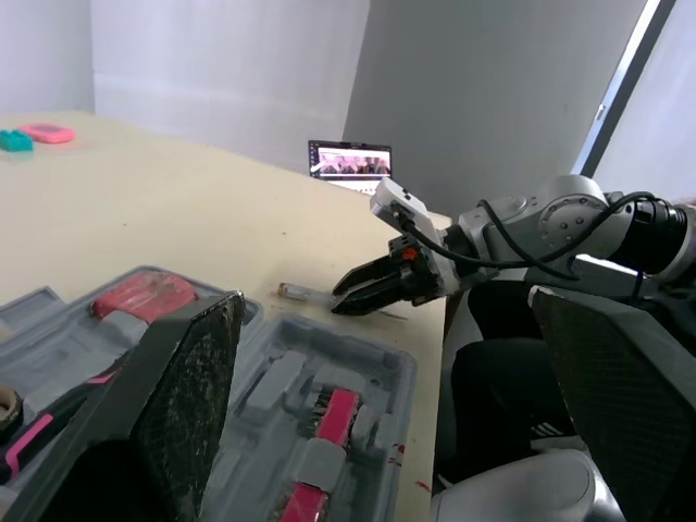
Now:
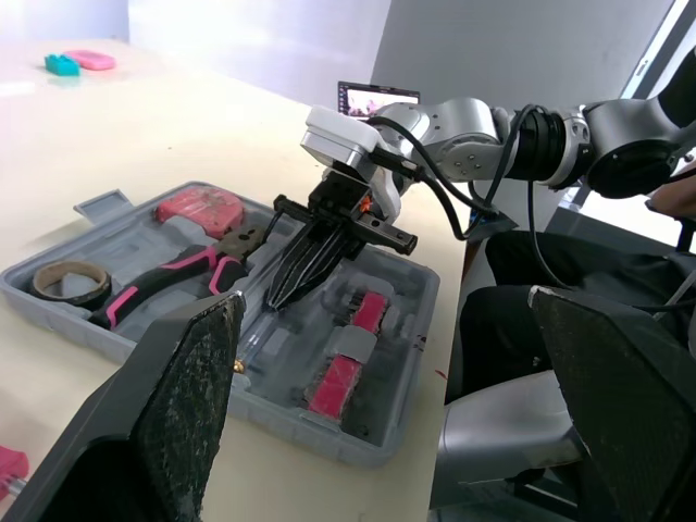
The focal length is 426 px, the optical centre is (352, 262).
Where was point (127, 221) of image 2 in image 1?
[56, 323]
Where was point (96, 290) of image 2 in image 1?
[3, 421]
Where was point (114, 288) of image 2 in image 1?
[26, 417]
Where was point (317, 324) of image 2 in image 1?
[276, 437]
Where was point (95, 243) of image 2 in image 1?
[12, 355]
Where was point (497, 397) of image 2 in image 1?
[493, 485]
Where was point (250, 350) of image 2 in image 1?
hidden
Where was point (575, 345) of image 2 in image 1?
on the gripper
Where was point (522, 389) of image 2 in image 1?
[520, 475]
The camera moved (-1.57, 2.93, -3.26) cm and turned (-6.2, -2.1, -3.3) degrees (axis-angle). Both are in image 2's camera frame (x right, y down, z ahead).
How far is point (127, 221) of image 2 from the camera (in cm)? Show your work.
Same point in image 1: (56, 323)
Lens distortion: small
Without the rotation = (56, 323) rotated by (6.2, 2.1, 3.3) degrees = (79, 260)
Parallax in x = 79 - 127 = -48 px
Pixels from centre = 79 - 352 = -273 px
Depth = (focal length × move right - pixels from centre × move ahead) / parallax = (426 × (-1.57) - (-273) × (-3.26)) / (-48) = (-668.82 - 889.98) / (-48) = -1558.8 / (-48) = 32.5 cm
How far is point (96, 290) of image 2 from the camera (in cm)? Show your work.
Same point in image 1: (3, 421)
Lens distortion: too large to triangulate
Depth by eye ≈ 24.8 cm
